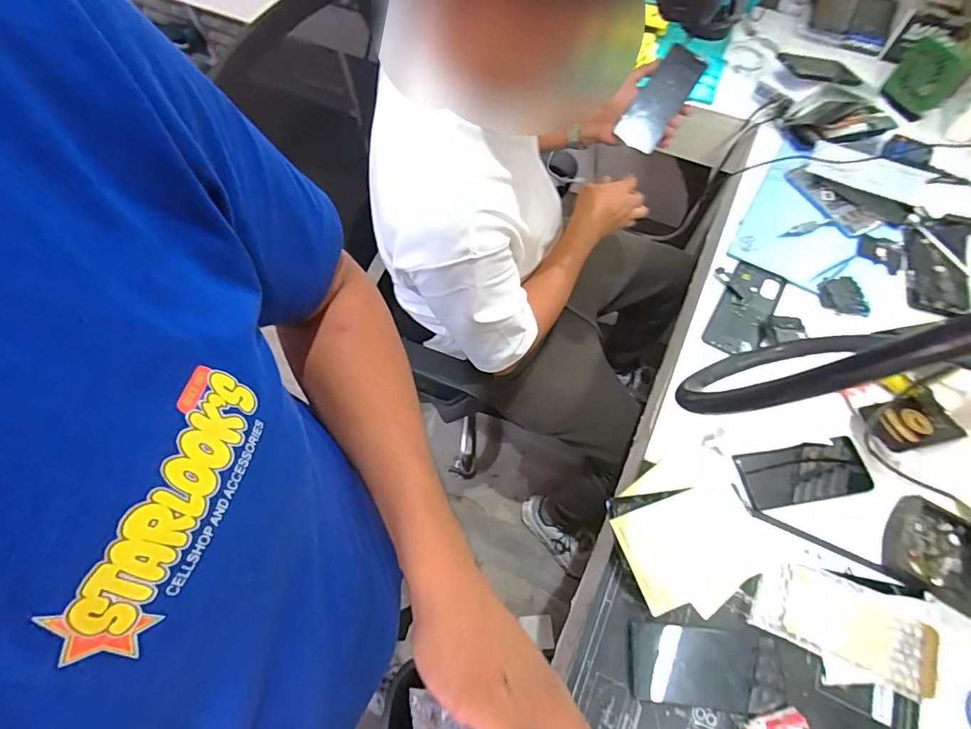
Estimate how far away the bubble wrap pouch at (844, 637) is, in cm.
50.8
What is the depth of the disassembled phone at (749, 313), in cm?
70.5
